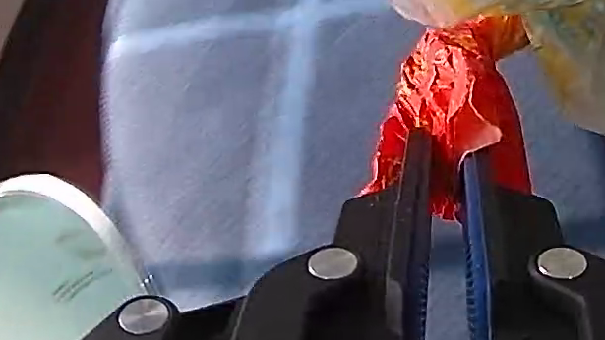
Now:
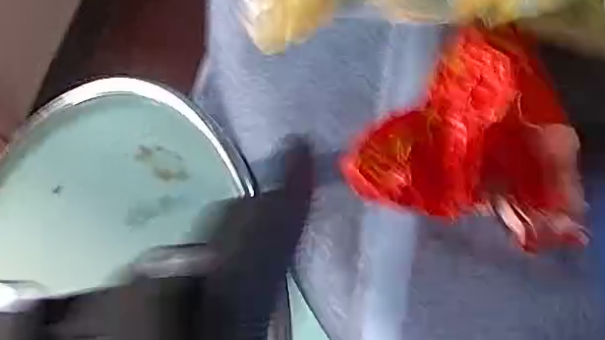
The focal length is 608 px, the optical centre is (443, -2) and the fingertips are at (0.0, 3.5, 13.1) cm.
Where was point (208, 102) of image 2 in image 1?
[110, 204]
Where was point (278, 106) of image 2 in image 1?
[169, 217]
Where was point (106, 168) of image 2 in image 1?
[31, 251]
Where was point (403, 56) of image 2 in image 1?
[275, 170]
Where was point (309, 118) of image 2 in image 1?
[195, 229]
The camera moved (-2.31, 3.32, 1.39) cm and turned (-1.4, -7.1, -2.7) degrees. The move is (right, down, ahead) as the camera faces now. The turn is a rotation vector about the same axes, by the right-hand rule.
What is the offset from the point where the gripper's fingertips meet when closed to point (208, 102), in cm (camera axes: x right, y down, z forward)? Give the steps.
Same point in image 1: (110, 204)
Lens distortion: too large to triangulate
Depth ≈ 21.2 cm
Right of the camera ≈ -8.8 cm
Down from the camera ≈ 3.9 cm
From the fingertips = (right, down, depth) - fingertips = (-8.8, 3.9, 21.2) - (0.0, 3.5, 13.1) = (-8.8, 0.4, 8.1) cm
Between the fingers? no
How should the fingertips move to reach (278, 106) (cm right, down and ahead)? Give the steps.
Same point in image 1: (169, 217)
Lens distortion: too large to triangulate
Depth ≈ 18.8 cm
Right of the camera ≈ -5.3 cm
Down from the camera ≈ 3.5 cm
From the fingertips = (right, down, depth) - fingertips = (-5.3, 3.5, 18.8) - (0.0, 3.5, 13.1) = (-5.3, 0.0, 5.7) cm
Between the fingers? no
